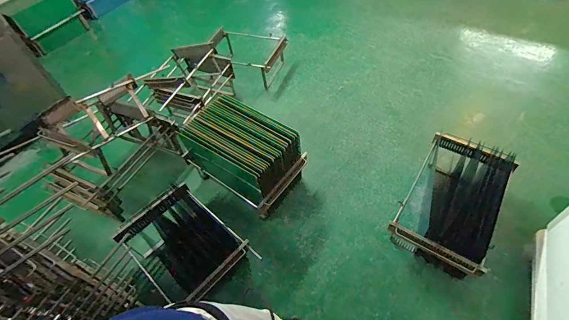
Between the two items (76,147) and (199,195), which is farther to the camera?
(199,195)

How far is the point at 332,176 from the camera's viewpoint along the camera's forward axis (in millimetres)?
2009

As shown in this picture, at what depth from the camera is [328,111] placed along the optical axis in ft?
7.854

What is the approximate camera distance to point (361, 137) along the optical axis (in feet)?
7.200

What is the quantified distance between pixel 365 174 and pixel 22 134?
7.001 feet

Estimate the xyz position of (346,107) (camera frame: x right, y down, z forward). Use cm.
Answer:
(48.4, -41.0, 239.7)

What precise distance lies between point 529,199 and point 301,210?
4.849ft

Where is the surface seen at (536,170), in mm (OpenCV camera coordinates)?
(1643, 66, 1982)

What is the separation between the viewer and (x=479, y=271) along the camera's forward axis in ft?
4.479

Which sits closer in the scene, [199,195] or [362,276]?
[362,276]

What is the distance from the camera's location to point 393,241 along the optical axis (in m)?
1.674

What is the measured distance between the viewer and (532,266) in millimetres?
1447

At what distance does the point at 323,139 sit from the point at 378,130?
41.9 cm

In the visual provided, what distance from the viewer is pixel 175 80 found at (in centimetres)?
235.7

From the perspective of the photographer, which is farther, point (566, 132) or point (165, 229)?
point (566, 132)

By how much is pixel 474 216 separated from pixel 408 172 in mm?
580

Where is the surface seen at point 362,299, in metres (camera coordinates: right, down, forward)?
(0.377, 0.678, 1.498)

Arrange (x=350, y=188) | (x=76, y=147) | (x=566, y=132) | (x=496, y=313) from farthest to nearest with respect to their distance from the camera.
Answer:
(x=566, y=132), (x=350, y=188), (x=76, y=147), (x=496, y=313)

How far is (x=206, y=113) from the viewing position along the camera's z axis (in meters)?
1.839

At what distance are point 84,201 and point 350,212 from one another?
4.759 feet

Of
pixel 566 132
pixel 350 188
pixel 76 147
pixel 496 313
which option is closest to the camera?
pixel 496 313

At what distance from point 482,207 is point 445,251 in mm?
303

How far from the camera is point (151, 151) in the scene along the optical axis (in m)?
1.954
